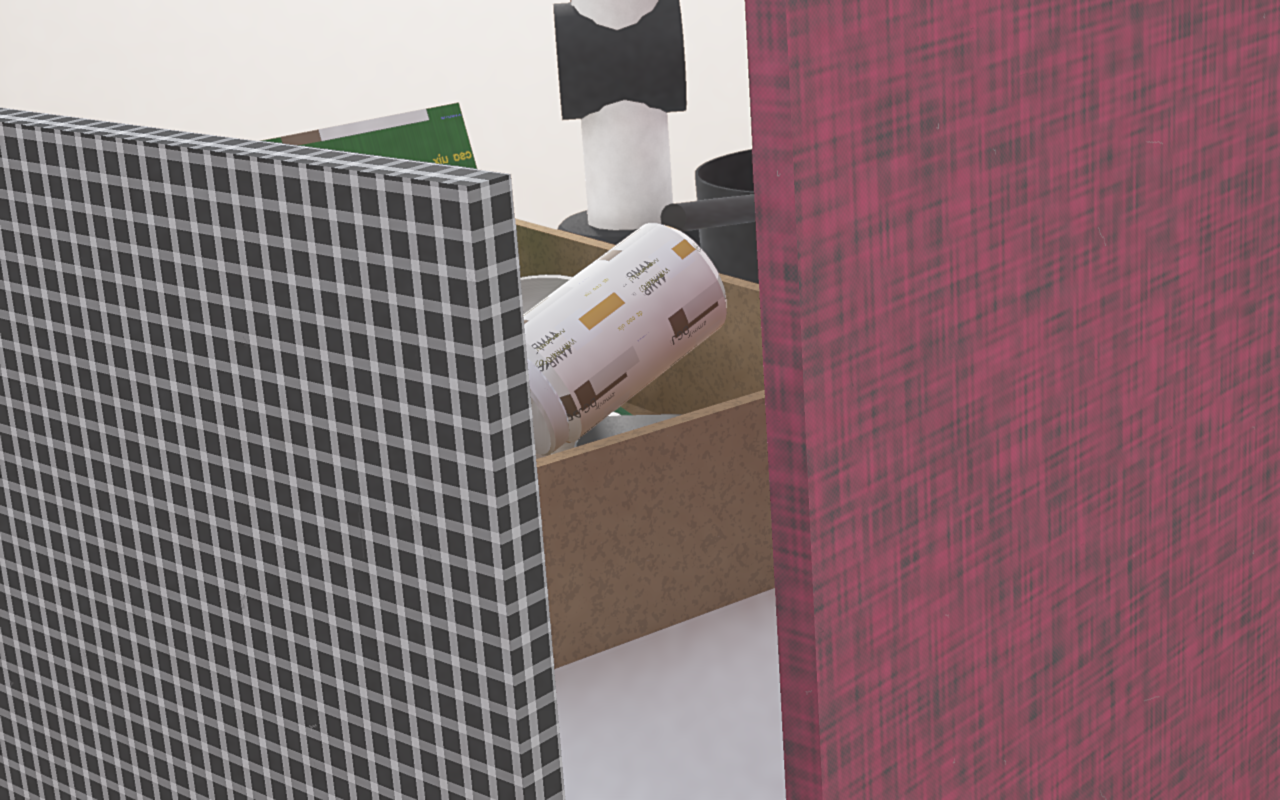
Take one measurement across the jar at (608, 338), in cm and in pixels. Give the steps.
Actual span ≈ 7.8 cm
Opposite edges: (566, 284), (645, 385)
Span in the image = √((645 − 566)² + (385 − 284)²) = 128 px
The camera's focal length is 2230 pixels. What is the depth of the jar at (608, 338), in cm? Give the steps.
Distance = focal length × actual span ÷ span in the image = 2230 × 7.8 ÷ 128 = 135.9 cm
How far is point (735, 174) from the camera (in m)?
1.97
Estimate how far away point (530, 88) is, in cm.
430.4
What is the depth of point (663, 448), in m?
1.26
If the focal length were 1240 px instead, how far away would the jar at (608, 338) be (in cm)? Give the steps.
Distance = focal length × actual span ÷ span in the image = 1240 × 7.8 ÷ 128 = 75.6 cm
